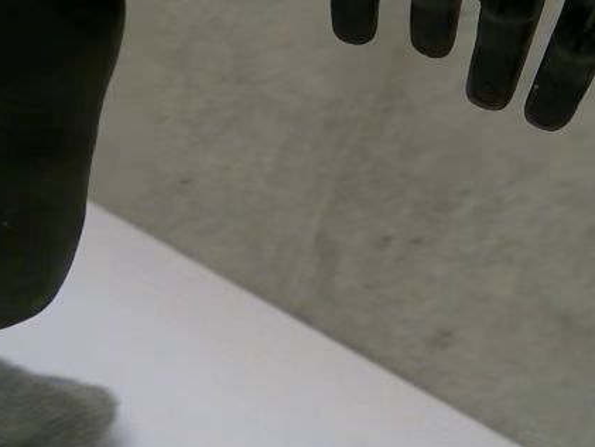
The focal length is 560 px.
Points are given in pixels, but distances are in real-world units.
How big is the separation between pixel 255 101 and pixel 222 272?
24.0 cm

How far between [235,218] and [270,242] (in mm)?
63

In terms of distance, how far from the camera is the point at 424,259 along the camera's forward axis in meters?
0.664

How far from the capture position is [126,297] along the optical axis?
26.02 inches

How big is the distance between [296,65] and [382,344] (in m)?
0.371

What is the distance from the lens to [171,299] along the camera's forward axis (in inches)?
27.08

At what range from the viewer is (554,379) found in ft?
1.988

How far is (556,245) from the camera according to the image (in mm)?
597

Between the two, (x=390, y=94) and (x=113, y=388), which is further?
(x=390, y=94)

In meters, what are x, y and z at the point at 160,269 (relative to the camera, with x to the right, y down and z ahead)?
(-0.181, 0.061, 0.749)

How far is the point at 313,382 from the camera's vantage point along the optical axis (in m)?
0.622

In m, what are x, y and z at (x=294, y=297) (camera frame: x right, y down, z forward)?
(-0.003, 0.100, 0.747)

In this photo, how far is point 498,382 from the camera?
63.5cm

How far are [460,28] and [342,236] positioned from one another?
0.281 metres

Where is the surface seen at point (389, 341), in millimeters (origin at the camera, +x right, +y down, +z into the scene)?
(116, 148, 691)

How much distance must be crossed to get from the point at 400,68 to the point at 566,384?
1.343ft

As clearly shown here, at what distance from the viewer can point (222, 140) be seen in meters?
0.778

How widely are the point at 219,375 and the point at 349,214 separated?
255 mm

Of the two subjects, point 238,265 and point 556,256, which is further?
point 238,265

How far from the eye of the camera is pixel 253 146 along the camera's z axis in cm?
75.6

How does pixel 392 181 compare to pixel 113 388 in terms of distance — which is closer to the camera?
pixel 113 388
